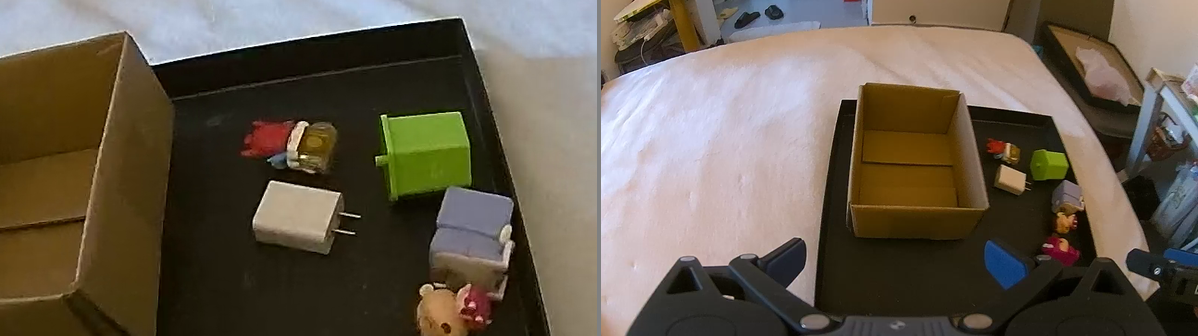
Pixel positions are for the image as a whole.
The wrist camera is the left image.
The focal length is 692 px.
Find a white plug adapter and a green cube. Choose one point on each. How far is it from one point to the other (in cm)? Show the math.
White plug adapter: pixel (299, 215), depth ~ 38.8 cm
Green cube: pixel (424, 155), depth ~ 36.8 cm
Difference across the image ~ 7.5 cm
Depth difference = 38.8 - 36.8 = 2.0 cm
Distance = sqrt(difference across the image**2 + depth difference**2) = sqrt(7.5**2 + 2.0**2) = 7.8 cm
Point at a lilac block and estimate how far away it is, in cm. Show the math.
Location: (476, 221)
Edges: (463, 284), (482, 192)
Size in the image = sqrt((482 - 463)**2 + (284 - 192)**2) = 94 px
True size ~ 4.9 cm
Depth = focal length * true size / size in the image = 692 * 4.9 / 94 = 36.1 cm
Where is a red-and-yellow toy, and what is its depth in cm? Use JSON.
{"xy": [296, 144], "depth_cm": 41.3}
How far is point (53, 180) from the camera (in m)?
0.450
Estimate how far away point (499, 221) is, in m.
0.338
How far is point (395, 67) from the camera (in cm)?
47.0
